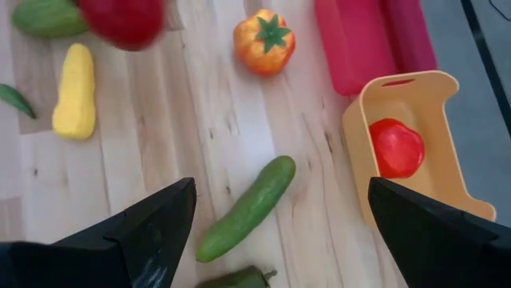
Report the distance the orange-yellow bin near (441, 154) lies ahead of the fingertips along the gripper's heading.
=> 0.238 m ahead.
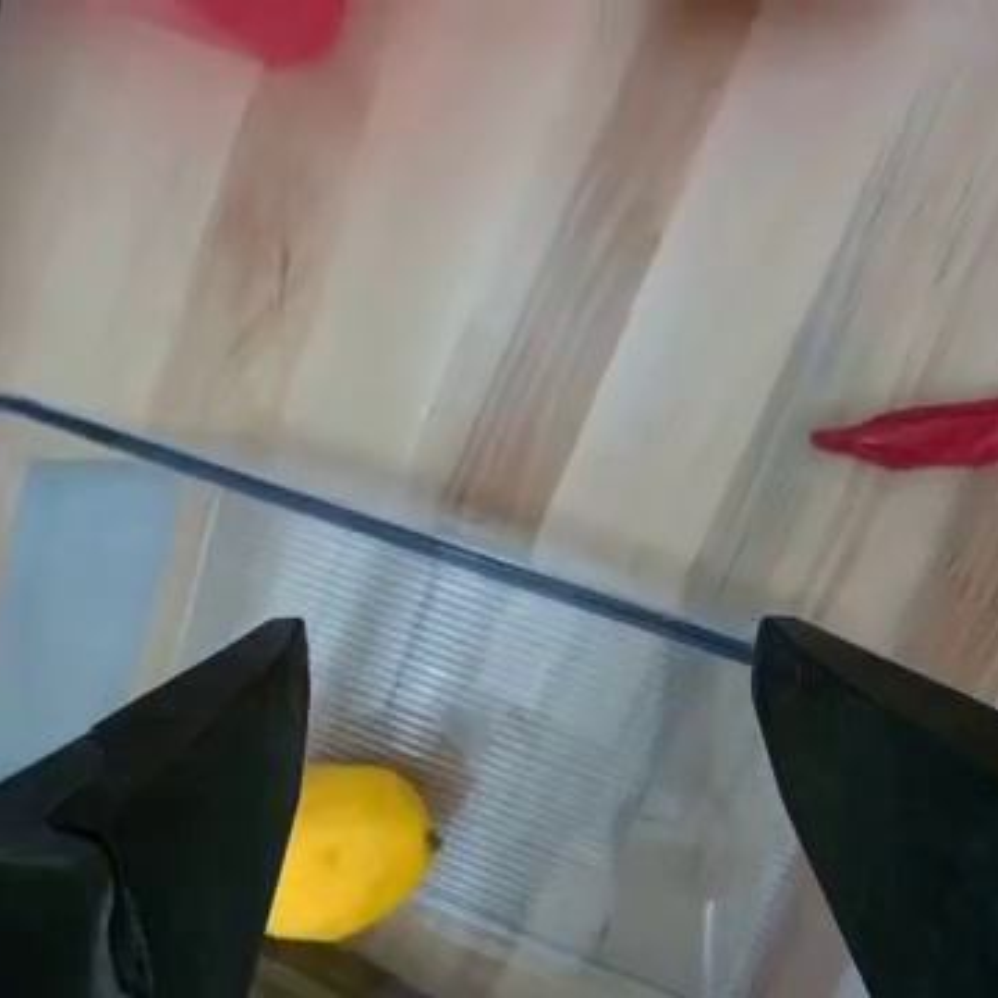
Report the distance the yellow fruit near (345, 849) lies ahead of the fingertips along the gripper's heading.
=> 0.101 m ahead.
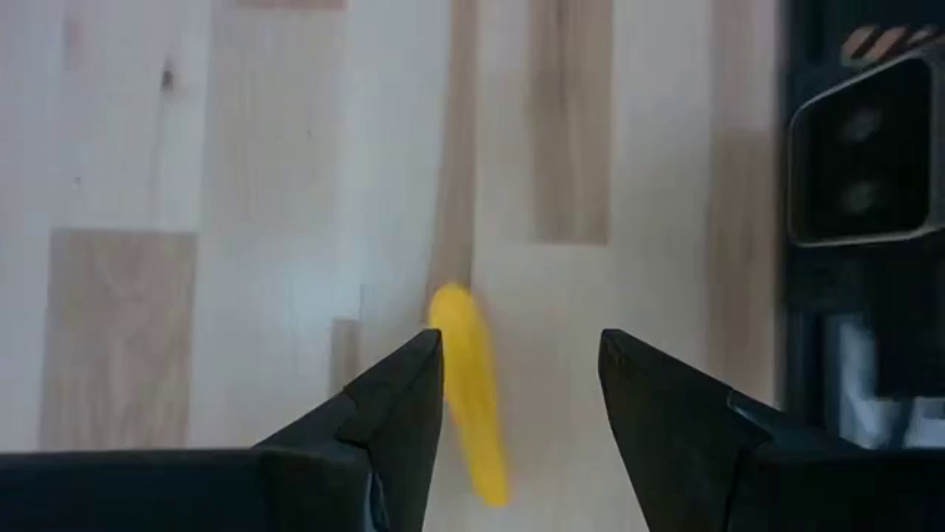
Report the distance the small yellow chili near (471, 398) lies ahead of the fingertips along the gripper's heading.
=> 0.024 m ahead.
